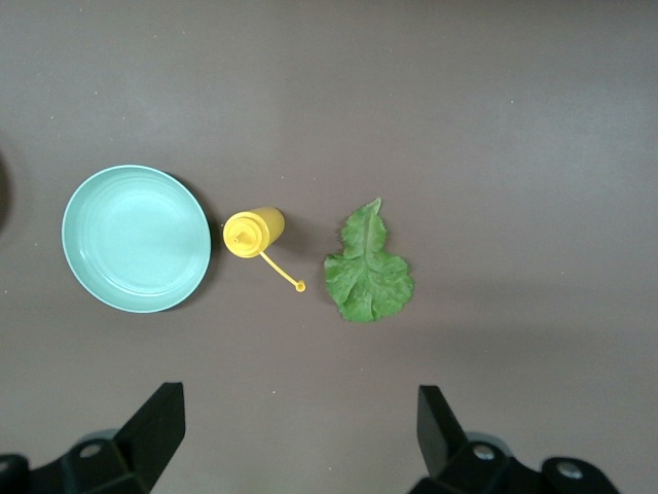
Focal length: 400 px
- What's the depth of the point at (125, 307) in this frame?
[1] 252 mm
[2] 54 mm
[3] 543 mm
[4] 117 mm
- [3] 543 mm
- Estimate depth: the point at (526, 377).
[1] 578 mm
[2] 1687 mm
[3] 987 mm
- [1] 578 mm
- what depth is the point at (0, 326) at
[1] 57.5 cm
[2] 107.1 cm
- [1] 57.5 cm
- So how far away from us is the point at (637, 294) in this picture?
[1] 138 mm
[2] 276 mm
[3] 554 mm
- [3] 554 mm
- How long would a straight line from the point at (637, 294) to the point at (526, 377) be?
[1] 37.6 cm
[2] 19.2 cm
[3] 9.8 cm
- [2] 19.2 cm
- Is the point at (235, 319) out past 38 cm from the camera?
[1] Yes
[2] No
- [1] Yes
